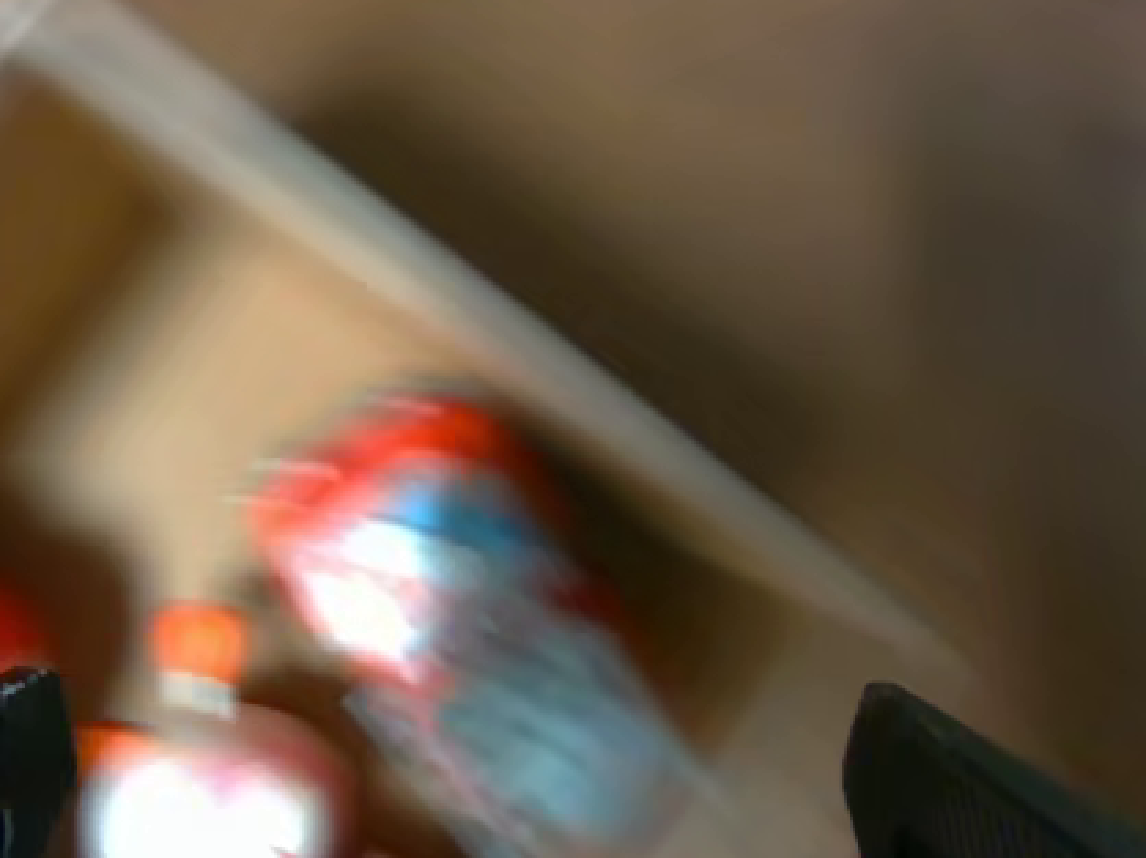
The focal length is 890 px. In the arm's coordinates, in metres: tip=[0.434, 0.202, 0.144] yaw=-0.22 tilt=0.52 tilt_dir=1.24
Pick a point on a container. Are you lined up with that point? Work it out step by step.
Container: at (80, 289)
Where the gripper would land: (425, 638)
Offset right in the image ≈ -0.088 m
Offset up in the image ≈ 0.080 m
Image right, in the arm's axes = (cos(yaw), sin(yaw)) = (cos(-0.22), sin(-0.22)) = (0.976, -0.218)
Image up, in the arm's axes = (-sin(yaw), cos(yaw)) = (0.218, 0.976)
Move = offset right * image right + offset up * image up = -0.088 * (0.976, -0.218) + 0.080 * (0.218, 0.976) = (-0.068, 0.097) m
Target = tip + move = (0.434, 0.202) + (-0.068, 0.097) = (0.366, 0.299) m
Length of the move = sqrt((-0.068)^2 + 0.097^2) = 0.118 m
Lined up (within 0.02 m)? 0.118 >= 0.02, so no
